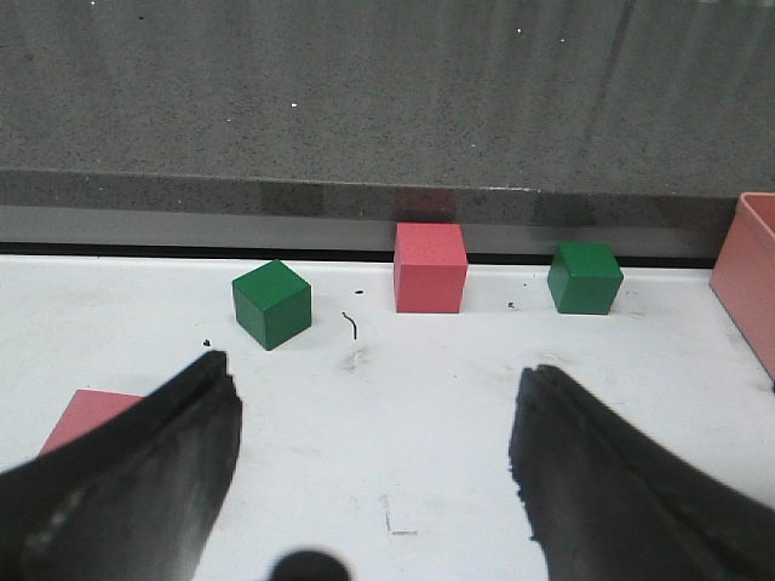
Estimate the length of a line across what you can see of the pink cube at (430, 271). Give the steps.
Real size ≈ 8.0 cm
Endpoints: (430, 224), (430, 311)
Size in the image = 311 - 224 = 87 px
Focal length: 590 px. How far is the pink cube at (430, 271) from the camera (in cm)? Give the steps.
Depth = focal length · real size / size in the image = 590 · 8.0 / 87 = 54.3 cm
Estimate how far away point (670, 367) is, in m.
0.517
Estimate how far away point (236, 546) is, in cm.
38.0
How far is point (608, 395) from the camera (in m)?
0.491
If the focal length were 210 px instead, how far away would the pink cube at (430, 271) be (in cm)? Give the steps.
Depth = focal length · real size / size in the image = 210 · 8.0 / 87 = 19.3 cm
